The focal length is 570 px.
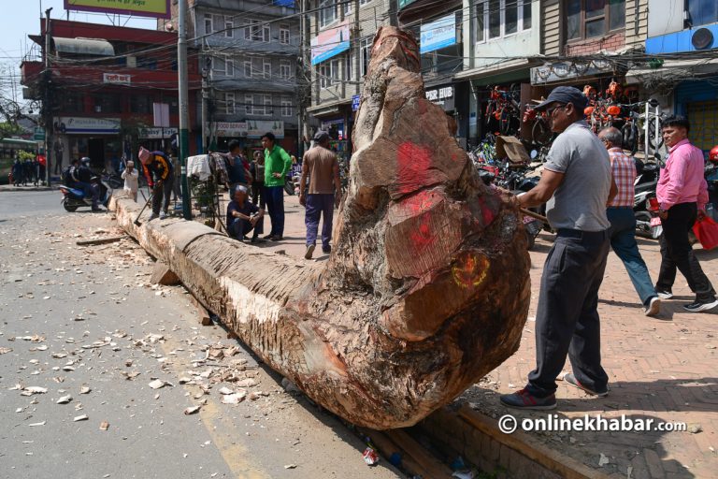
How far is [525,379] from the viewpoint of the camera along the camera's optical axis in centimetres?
367

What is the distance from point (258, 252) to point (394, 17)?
6.74 metres

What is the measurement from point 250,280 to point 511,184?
7.45 metres

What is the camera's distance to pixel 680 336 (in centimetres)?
452

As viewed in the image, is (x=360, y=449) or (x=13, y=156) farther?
(x=13, y=156)

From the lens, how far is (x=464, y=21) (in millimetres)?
18781

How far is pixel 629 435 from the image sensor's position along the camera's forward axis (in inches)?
112

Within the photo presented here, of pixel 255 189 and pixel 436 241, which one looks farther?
pixel 255 189

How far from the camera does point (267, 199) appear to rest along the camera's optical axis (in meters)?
9.46

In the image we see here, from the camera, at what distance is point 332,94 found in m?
29.2

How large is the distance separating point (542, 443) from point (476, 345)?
2.25ft

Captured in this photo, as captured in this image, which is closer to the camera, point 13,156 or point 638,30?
point 638,30

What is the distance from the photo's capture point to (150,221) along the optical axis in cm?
884

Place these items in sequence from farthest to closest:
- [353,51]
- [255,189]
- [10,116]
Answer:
1. [10,116]
2. [353,51]
3. [255,189]

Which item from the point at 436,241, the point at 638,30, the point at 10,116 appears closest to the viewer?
the point at 436,241

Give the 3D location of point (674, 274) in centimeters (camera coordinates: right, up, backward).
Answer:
(306, -34, -554)

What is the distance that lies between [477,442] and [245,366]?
2.00 metres

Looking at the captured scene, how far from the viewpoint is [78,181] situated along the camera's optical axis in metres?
15.5

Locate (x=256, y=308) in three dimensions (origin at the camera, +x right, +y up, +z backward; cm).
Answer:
(-71, -47, -395)

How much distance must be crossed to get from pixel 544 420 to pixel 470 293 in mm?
1086

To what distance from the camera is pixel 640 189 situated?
8.85 m

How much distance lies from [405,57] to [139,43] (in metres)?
41.9

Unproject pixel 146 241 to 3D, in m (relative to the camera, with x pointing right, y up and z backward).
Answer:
(-3.19, -0.04, -8.57)
